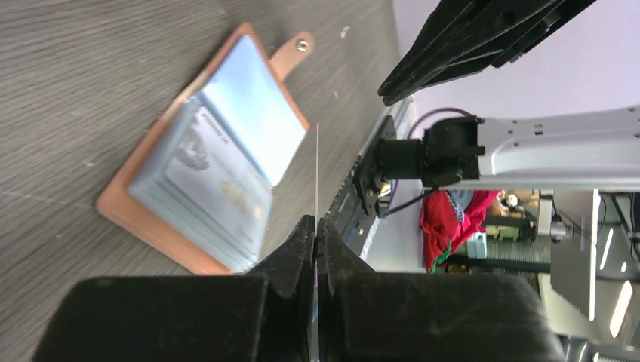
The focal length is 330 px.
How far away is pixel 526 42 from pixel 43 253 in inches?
10.69

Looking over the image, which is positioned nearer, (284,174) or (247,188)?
(247,188)

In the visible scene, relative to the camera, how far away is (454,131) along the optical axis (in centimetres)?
43.6

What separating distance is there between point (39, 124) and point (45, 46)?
3.2 centimetres

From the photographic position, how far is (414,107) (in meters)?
0.773

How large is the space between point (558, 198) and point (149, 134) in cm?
105.3

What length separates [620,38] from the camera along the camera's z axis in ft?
1.811

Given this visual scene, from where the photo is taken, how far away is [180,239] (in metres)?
0.181

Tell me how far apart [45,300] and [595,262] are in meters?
1.081

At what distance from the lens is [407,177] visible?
19.02 inches

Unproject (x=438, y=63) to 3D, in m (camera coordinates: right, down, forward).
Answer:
(0.070, -0.070, 0.189)

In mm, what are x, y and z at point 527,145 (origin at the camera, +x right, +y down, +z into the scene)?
(251, -45, 390)

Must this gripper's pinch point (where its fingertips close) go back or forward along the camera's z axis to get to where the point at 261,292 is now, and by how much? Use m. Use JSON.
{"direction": "back", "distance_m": 0.115}

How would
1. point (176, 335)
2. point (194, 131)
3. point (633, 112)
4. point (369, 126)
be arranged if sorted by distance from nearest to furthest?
point (176, 335) → point (194, 131) → point (633, 112) → point (369, 126)

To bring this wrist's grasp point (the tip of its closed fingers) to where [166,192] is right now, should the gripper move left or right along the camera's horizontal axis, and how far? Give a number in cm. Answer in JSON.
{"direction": "left", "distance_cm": 7.3}

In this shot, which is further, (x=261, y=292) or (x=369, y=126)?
(x=369, y=126)

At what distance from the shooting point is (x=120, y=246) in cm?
15.8

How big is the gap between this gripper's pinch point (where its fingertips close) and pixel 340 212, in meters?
0.249

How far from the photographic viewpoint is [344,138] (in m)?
0.407

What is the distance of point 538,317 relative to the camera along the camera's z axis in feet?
0.103

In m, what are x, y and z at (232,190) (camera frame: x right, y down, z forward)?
(-0.054, 0.005, 0.203)

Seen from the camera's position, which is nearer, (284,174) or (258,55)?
(258,55)

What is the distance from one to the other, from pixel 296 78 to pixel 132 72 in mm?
166

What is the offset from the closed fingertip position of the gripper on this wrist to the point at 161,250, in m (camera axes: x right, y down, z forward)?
(-0.083, 0.019, 0.025)

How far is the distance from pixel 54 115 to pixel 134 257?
0.245ft

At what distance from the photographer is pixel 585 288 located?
2.786ft

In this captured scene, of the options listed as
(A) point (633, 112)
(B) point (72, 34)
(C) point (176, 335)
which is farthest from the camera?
(A) point (633, 112)
